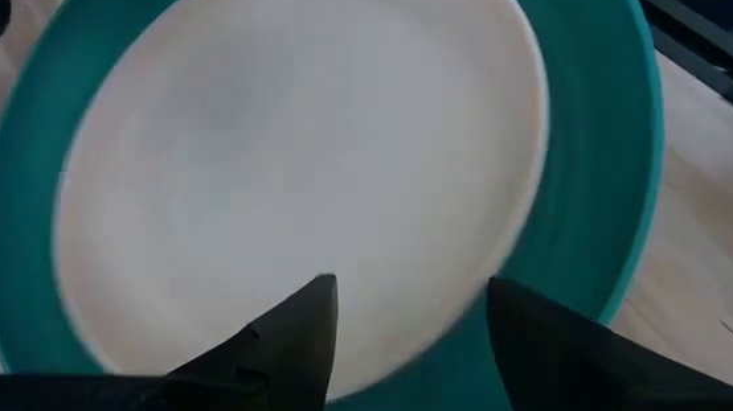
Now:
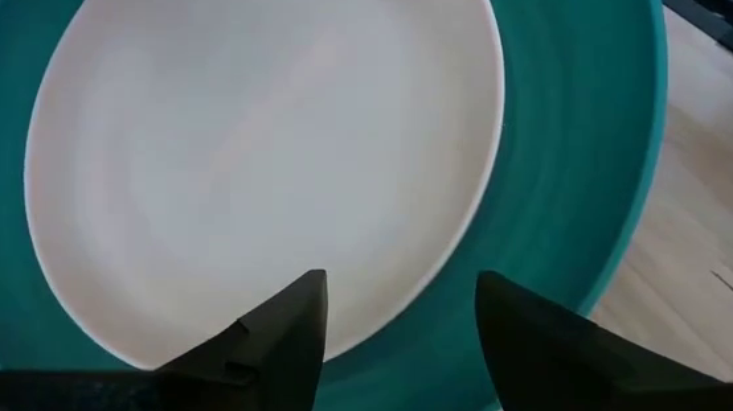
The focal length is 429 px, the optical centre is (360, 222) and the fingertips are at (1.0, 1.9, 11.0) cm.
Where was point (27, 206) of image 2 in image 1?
[55, 214]
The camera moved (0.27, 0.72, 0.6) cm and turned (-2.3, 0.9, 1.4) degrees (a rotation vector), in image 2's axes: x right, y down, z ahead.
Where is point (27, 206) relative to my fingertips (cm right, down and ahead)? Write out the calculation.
Same point in image 1: (55, 214)
Lens distortion: small
With the camera's turn undone = (55, 214) rotated by (2.3, -0.9, -1.4) degrees = (44, 204)
Disparity in x = 44 - 27 = 17 px
Pixels from centre = 44 - 360 = -316 px
Depth = (focal length * move right - pixels from centre * move ahead) / disparity = (429 * 0.27 - (-316) * 0.6) / 17 = (115.83 - (-189.6)) / 17 = 305.43 / 17 = 18.0 cm
Right of the camera: about -14.2 cm
Down from the camera: about -0.7 cm
From the fingertips = (right, down, depth) - fingertips = (-14.2, -0.7, 18.0) - (1.0, 1.9, 11.0) = (-15.2, -2.6, 7.0) cm
Would the fingertips close on that exact spot? no
